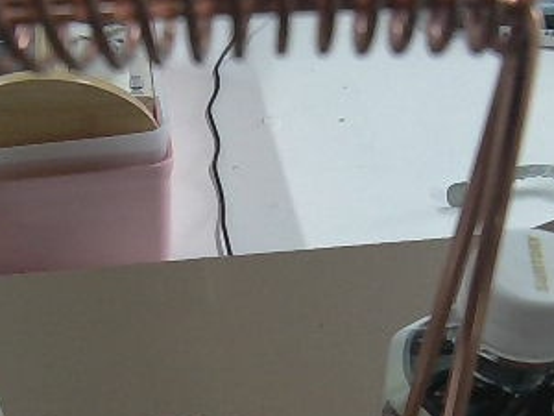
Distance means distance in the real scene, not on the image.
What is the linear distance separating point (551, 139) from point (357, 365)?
1.346 ft

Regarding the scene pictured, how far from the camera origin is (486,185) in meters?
0.113

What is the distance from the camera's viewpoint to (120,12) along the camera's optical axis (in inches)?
3.63

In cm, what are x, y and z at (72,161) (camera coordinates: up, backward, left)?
(3.1, -57.7, 13.7)

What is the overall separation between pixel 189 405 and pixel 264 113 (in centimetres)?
42.8

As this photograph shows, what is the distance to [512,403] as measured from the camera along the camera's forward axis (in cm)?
21.0

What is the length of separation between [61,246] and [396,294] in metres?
0.259

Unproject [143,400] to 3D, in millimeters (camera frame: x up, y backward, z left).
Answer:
(-100, -439, 70)

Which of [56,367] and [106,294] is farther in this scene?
[106,294]

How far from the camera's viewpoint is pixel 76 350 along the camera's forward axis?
0.464 m

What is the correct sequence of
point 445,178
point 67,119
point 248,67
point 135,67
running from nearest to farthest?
point 67,119 → point 135,67 → point 445,178 → point 248,67

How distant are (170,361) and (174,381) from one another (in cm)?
1.5

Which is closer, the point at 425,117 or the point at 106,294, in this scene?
the point at 106,294

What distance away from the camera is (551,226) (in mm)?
536

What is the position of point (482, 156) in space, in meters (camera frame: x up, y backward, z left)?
(0.006, -0.113, -0.026)

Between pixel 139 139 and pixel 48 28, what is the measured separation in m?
0.491

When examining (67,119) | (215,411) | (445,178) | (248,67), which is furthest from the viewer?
(248,67)

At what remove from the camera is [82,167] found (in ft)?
1.900

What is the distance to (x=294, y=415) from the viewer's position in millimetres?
433

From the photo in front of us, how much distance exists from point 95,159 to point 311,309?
0.191m

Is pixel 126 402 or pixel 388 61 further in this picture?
pixel 388 61

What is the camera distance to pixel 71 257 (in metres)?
0.631

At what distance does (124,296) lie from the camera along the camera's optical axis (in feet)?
1.630
